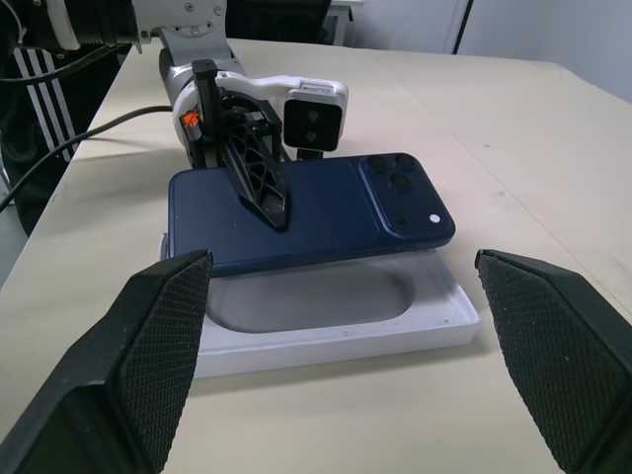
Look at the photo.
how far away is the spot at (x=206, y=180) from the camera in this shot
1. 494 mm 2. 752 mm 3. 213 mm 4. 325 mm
3
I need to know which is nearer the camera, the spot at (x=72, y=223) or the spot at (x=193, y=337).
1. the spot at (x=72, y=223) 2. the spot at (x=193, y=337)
2
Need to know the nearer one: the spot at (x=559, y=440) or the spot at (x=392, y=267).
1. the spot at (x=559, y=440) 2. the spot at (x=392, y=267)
1
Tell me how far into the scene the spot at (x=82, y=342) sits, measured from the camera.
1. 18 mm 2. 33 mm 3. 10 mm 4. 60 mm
4
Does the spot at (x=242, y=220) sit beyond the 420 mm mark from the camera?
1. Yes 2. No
2
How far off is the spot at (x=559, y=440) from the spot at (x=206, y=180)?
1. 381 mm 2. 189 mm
2
